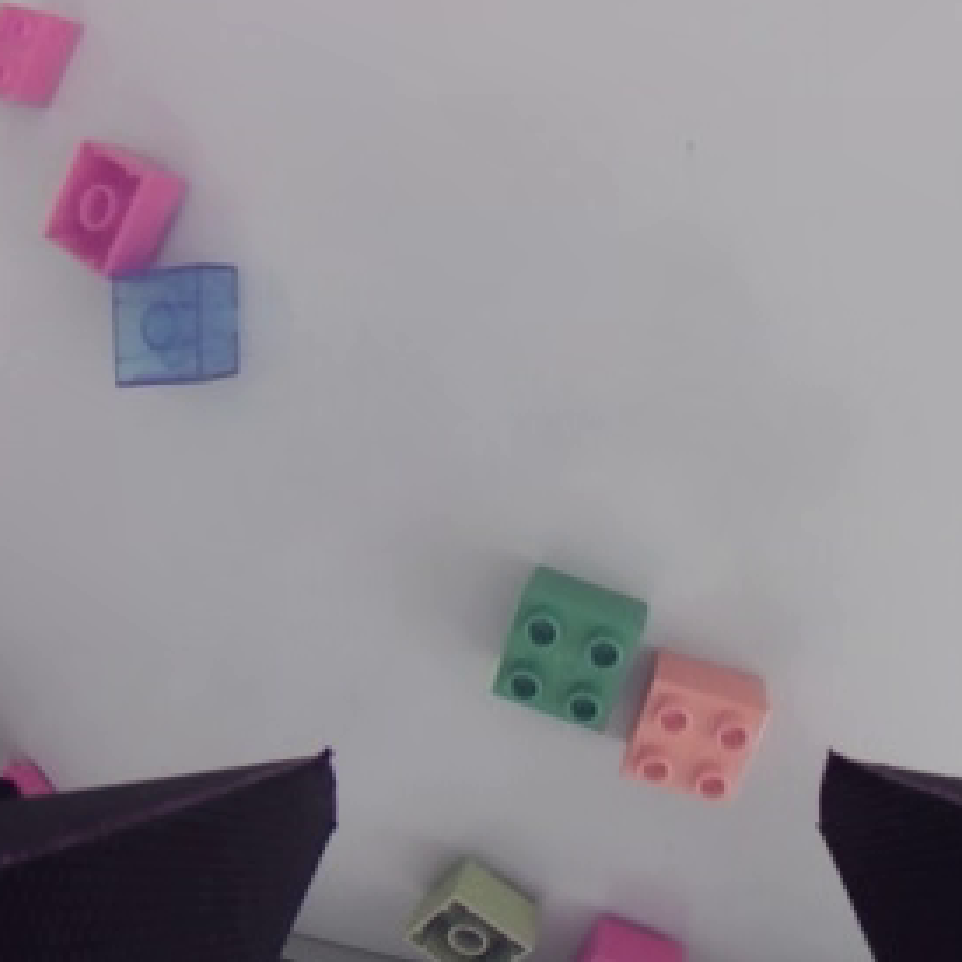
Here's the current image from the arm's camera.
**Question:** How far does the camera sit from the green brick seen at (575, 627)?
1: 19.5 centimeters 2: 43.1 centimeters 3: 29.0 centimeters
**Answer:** 1: 19.5 centimeters

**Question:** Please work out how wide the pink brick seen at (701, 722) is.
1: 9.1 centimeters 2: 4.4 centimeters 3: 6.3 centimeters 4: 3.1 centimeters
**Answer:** 4: 3.1 centimeters

